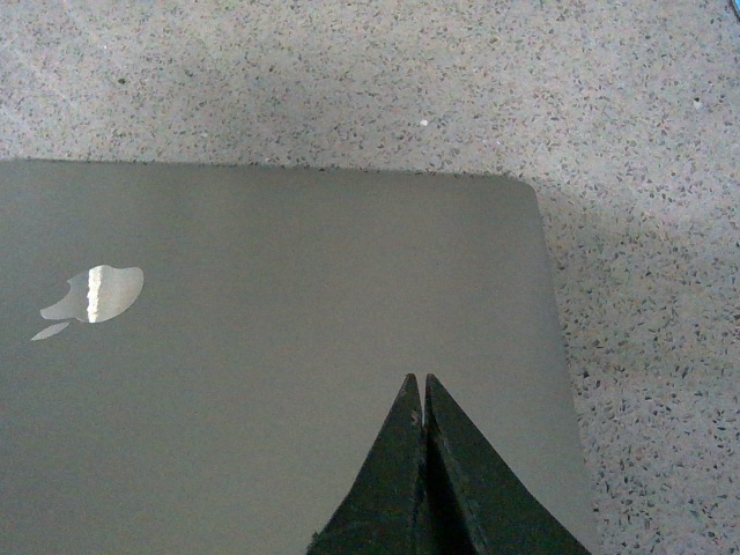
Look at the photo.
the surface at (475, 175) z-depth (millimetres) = 228
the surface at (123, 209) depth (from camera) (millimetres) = 246
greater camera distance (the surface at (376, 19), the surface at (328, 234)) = surface at (376, 19)
